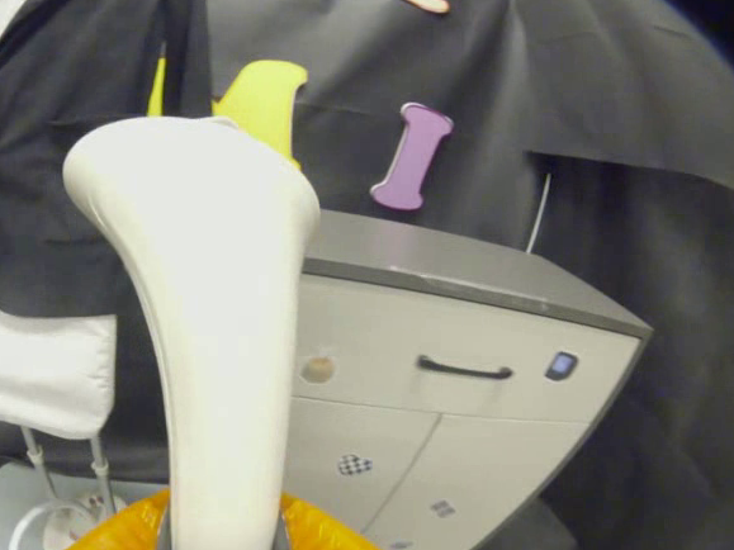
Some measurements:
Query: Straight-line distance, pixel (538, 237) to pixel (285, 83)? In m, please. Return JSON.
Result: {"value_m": 0.702}
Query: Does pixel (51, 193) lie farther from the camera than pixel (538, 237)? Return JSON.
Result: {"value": false}
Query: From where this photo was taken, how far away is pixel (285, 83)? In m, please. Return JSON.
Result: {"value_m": 0.718}
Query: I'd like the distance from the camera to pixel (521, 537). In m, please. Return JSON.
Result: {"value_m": 0.974}
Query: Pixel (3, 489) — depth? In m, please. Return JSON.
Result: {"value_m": 0.756}
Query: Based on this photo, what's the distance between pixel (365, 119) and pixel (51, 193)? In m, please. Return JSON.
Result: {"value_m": 0.675}
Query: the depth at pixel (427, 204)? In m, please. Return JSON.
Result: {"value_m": 0.942}
